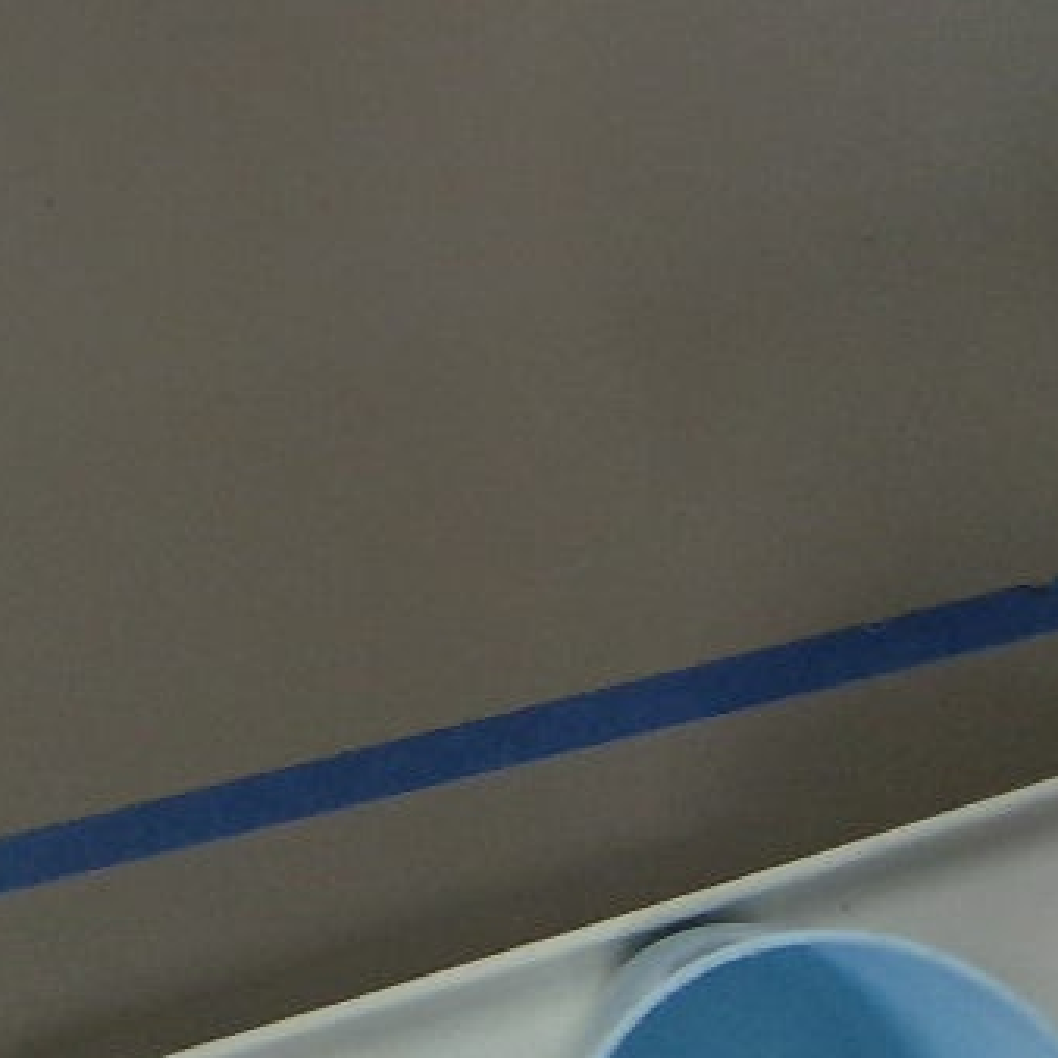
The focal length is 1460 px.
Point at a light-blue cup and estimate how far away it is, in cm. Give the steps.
Position in the image: (715, 996)
Opposite edges: (611, 995), (1012, 995)
Size in pixels = 1012 - 611 = 401 px
Real size: about 6.5 cm
Depth = focal length * real size / size in pixels = 1460 * 6.5 / 401 = 23.7 cm
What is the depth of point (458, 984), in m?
0.245
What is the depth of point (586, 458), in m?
0.262
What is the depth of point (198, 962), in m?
0.246
